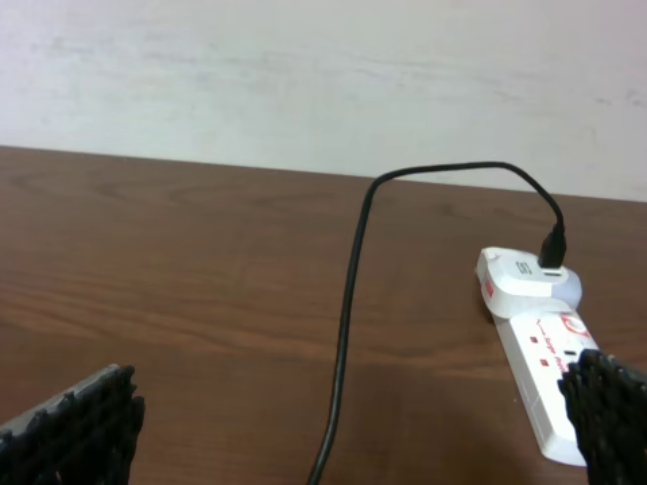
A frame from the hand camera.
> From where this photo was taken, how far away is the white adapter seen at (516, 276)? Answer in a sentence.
I'd estimate 0.325 metres.
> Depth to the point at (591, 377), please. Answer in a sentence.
I'd say 0.086 metres.
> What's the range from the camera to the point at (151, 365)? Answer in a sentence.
That's 0.313 metres.
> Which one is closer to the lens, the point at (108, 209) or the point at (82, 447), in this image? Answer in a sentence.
The point at (82, 447) is in front.
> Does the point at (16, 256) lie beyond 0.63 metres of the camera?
No
